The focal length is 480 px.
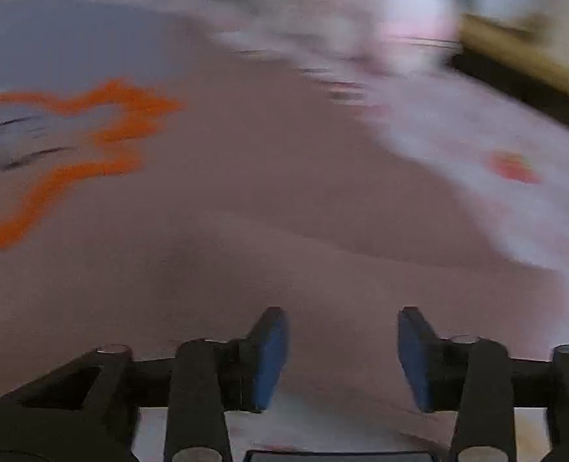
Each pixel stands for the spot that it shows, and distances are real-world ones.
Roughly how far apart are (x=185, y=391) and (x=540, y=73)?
1.490 ft

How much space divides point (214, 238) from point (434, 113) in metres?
0.227

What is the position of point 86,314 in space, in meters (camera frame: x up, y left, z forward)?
(-0.039, 0.093, 0.212)

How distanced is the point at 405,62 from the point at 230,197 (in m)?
0.228

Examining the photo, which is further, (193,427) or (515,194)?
(515,194)

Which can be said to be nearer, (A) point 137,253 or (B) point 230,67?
(A) point 137,253

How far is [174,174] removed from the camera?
28.6 centimetres

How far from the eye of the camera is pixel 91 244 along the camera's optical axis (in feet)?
0.789

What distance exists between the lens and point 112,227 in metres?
0.249

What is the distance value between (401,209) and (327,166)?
0.183ft

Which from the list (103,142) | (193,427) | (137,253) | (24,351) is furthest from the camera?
(103,142)

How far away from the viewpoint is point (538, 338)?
0.761 feet

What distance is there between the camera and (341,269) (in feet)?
0.822

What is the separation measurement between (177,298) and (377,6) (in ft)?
0.974

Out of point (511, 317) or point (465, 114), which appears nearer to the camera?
point (511, 317)

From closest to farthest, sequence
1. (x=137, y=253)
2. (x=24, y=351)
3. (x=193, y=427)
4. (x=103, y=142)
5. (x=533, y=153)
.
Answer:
(x=193, y=427) < (x=24, y=351) < (x=137, y=253) < (x=103, y=142) < (x=533, y=153)

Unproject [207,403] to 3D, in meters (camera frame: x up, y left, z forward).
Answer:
(-0.028, 0.013, 0.074)

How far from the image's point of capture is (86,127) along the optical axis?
12.10 inches

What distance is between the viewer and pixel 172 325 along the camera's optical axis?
0.216m

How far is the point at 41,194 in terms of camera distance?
26.2 centimetres

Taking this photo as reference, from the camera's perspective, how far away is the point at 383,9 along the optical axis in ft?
1.230

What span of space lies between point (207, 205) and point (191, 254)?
40 millimetres

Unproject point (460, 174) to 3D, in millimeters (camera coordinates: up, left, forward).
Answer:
(39, -124, 326)
